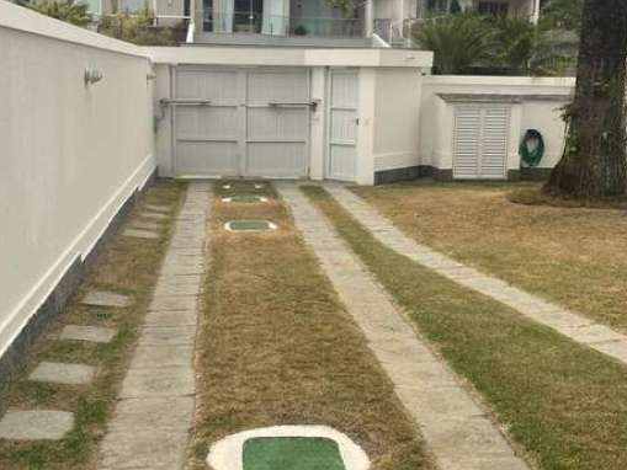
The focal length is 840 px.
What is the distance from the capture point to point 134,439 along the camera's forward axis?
4416 mm

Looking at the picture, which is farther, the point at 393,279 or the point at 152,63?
the point at 152,63

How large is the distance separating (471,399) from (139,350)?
235 cm

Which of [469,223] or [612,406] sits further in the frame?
[469,223]

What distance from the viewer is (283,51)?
54.7ft

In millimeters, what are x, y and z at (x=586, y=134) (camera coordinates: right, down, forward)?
(3917, -1440, 12140)

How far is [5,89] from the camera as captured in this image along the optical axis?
5.28m

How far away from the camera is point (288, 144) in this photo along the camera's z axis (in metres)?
17.3

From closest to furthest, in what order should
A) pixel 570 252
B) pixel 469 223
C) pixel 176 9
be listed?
pixel 570 252 → pixel 469 223 → pixel 176 9

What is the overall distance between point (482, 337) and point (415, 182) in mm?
11007

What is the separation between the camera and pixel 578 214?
11.5 metres

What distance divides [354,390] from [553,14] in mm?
25682

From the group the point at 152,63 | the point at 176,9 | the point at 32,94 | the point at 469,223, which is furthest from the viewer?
the point at 176,9

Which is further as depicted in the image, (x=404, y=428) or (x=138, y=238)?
(x=138, y=238)

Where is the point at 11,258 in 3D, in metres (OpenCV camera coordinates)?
(-1.93, 0.15, 5.36)

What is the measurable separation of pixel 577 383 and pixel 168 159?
13.1 m

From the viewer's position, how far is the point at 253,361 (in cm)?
560

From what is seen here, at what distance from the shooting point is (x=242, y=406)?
4825mm

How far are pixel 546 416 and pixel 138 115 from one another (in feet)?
34.6

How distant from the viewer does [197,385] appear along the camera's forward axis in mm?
5208

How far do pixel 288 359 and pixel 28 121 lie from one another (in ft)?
8.20

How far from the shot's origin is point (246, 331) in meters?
6.28

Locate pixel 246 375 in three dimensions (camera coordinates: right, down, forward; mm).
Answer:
(-419, 888, 5323)
